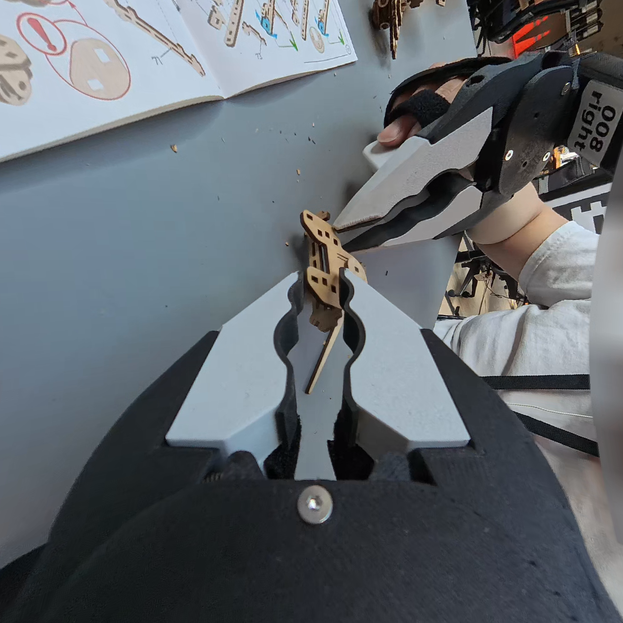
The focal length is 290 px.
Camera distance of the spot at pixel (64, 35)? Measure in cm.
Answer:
9.0 cm
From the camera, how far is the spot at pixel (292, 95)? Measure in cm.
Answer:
17.5 cm
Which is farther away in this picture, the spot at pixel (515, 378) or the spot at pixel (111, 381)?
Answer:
The spot at pixel (515, 378)
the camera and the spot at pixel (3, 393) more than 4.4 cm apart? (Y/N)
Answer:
Y
